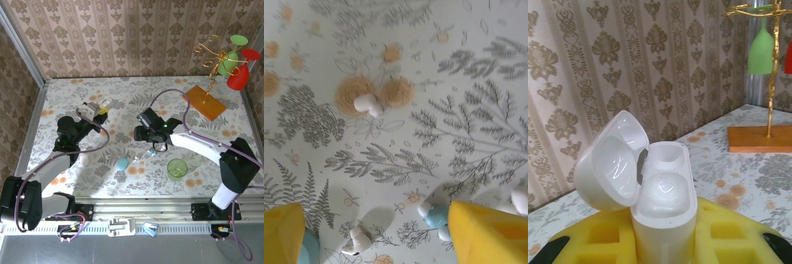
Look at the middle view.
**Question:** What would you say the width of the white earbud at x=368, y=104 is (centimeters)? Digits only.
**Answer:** 1.8

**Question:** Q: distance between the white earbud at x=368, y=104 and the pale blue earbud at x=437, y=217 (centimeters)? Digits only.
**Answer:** 11.4

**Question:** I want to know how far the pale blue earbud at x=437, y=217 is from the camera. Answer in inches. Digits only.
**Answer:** 6.9

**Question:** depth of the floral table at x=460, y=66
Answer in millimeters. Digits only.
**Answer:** 189

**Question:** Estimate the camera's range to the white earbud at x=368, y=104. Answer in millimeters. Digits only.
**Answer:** 197

